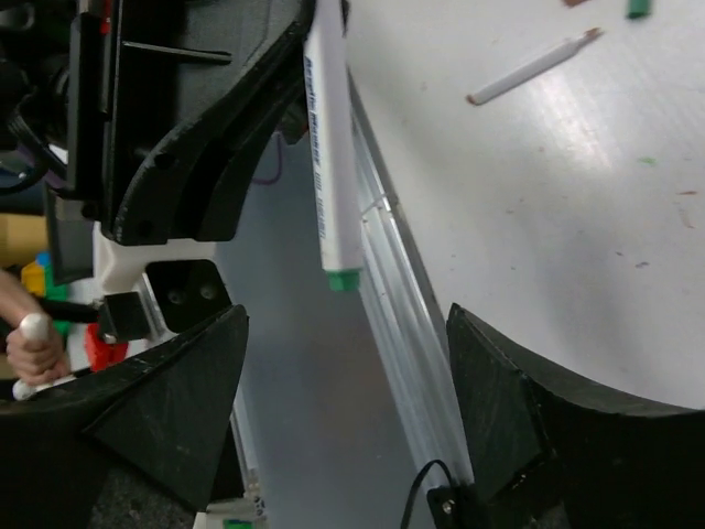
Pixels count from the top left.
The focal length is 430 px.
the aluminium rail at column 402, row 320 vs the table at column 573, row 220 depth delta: 5.7in
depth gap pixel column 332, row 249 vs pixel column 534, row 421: 2.1in
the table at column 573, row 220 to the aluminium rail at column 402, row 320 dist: 8.2in
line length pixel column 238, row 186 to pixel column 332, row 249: 3.4in
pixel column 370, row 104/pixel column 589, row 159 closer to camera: pixel column 589, row 159
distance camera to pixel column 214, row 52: 5.8in
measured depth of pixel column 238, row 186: 7.7in
